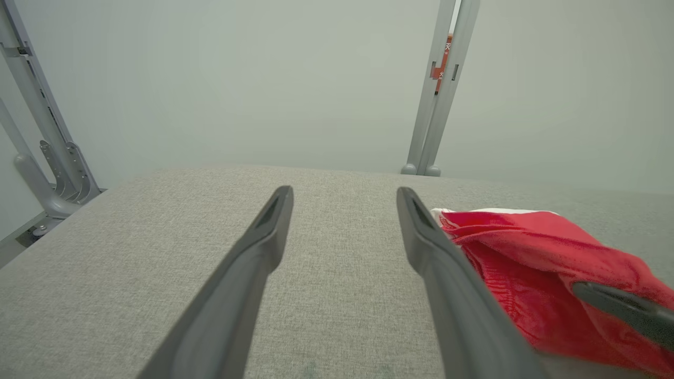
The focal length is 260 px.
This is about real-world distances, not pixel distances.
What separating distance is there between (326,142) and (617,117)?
0.736m

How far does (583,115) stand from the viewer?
24.00 inches

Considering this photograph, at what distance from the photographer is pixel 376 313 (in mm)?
198

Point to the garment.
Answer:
[526, 263]

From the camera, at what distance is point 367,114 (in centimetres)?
64.3

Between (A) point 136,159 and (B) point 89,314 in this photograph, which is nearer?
(B) point 89,314

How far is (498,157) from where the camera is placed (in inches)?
26.93

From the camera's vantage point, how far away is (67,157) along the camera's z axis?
2.401 feet

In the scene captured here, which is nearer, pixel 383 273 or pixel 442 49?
pixel 383 273

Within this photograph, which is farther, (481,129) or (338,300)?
(481,129)

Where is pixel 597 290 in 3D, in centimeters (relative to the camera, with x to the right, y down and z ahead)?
(14.4, 6.1, 13.4)

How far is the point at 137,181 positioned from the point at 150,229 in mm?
140

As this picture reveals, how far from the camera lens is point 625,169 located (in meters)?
0.681

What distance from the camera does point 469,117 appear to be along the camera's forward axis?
63.2 cm

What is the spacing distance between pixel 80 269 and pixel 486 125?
0.771 metres

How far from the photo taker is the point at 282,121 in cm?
66.1

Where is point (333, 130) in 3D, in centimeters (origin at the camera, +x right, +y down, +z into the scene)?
(-0.8, -13.2, 66.8)

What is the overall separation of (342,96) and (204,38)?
336mm
